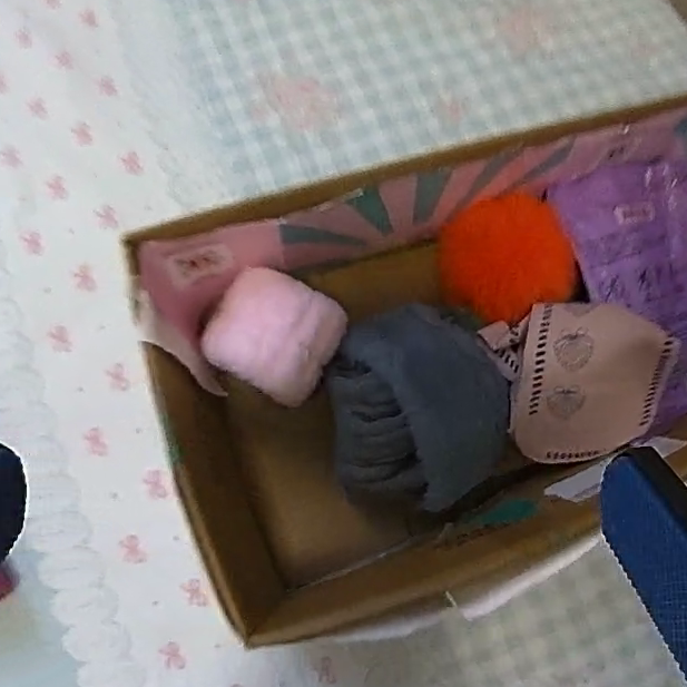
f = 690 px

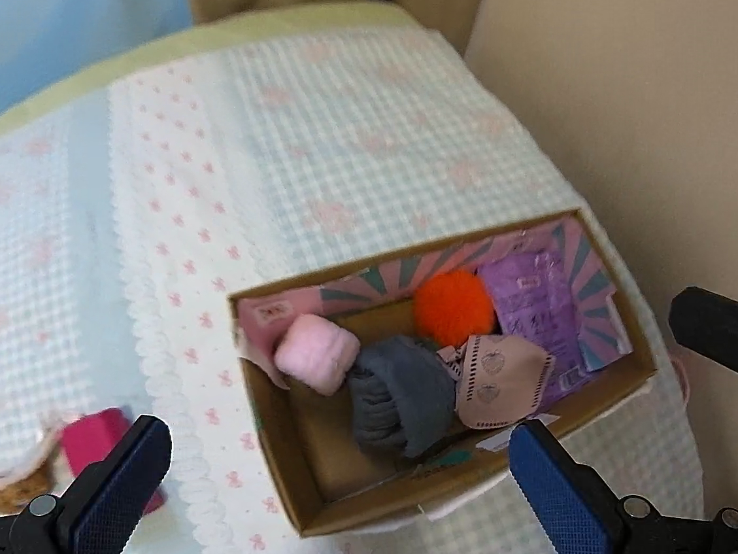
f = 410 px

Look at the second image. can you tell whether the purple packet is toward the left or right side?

right

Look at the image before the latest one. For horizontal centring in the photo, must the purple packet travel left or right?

left

